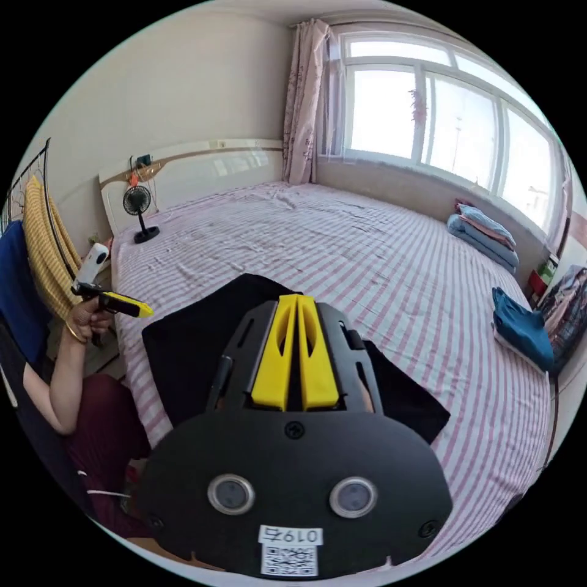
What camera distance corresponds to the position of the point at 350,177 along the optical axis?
6.871 ft

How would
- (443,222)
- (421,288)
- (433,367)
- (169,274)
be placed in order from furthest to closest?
(443,222) > (169,274) > (421,288) > (433,367)

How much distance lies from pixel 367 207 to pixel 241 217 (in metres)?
1.235

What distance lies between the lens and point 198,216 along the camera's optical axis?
1340mm

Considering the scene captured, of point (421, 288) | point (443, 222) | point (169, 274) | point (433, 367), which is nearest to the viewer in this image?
point (433, 367)

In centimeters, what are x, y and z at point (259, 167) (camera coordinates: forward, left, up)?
(219.4, 58.1, 205.5)

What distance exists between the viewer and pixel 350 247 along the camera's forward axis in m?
0.873

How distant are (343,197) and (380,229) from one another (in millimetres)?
1079

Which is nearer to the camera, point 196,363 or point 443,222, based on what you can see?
point 196,363

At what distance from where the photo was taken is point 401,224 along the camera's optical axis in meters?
1.244

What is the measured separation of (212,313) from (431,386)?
2.175 feet

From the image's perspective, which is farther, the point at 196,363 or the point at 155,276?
the point at 155,276

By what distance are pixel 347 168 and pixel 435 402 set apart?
282.3 centimetres

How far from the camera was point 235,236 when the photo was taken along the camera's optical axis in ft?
3.237

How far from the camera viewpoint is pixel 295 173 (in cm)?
235.0

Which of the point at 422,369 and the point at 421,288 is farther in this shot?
the point at 421,288

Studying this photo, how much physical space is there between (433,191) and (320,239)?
77.15 inches

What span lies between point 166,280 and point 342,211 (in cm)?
140.0

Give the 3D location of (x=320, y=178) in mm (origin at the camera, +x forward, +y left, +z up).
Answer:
(2450, -386, 2012)

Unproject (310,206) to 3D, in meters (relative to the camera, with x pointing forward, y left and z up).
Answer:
(1.489, -0.132, 0.882)

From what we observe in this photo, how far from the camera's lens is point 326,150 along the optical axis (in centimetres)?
209.5

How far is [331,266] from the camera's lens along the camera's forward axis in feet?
2.413

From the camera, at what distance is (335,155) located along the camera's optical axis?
2.034 metres
